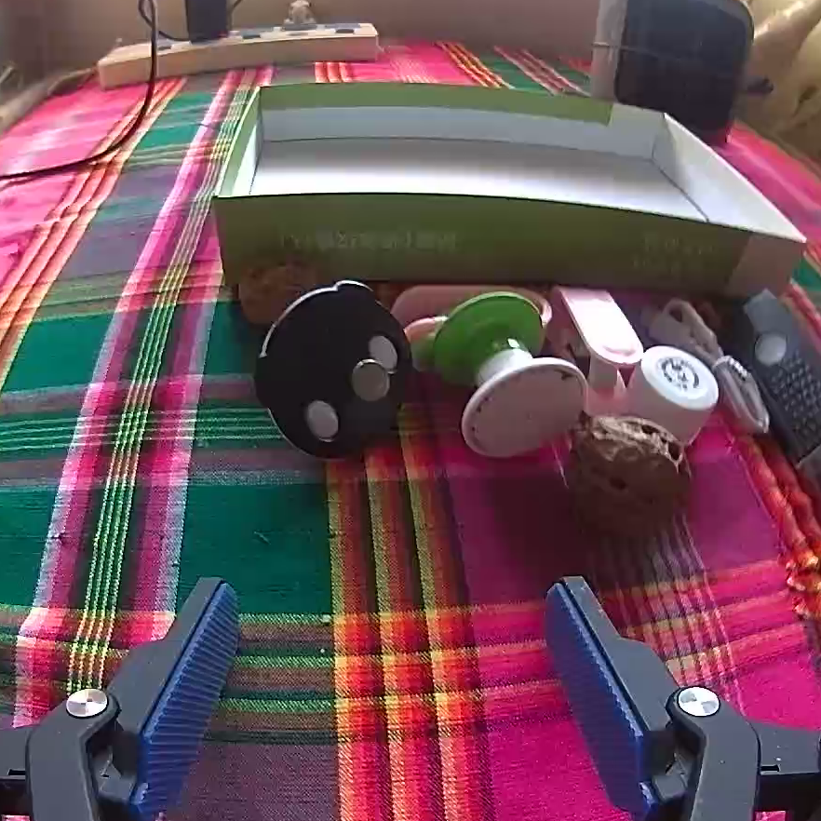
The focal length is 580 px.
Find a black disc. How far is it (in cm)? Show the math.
Pixel: (332, 381)
Edges: (290, 304), (381, 439)
Span in pixels = √((381 − 290)² + (439 − 304)²) = 163 px
True span ≈ 4.2 cm
Depth = focal length × true span ÷ span in pixels = 580 × 4.2 ÷ 163 = 14.9 cm
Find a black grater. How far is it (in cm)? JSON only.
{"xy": [796, 390], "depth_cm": 15.5}
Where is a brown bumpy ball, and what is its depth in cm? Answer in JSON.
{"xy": [628, 474], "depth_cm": 12.5}
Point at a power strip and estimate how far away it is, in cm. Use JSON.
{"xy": [242, 52], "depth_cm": 40.9}
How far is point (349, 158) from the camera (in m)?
0.271
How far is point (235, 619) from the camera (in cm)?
11.8
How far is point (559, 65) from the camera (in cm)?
49.4
